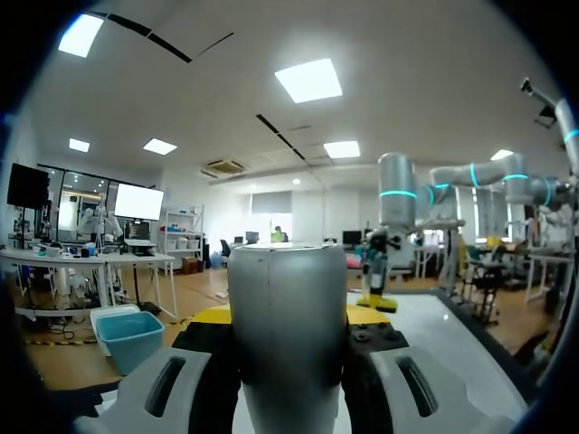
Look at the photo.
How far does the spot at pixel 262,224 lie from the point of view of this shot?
5.42 meters

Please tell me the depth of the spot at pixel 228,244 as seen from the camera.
5.35 meters

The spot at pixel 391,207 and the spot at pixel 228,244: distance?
5.42 meters

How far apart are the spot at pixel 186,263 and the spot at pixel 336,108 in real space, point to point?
4.29 meters

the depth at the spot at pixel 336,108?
2.13 meters

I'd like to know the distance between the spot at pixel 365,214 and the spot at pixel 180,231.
4.55 meters

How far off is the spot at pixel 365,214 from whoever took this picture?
4.61 meters

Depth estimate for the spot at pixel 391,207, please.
0.42 meters

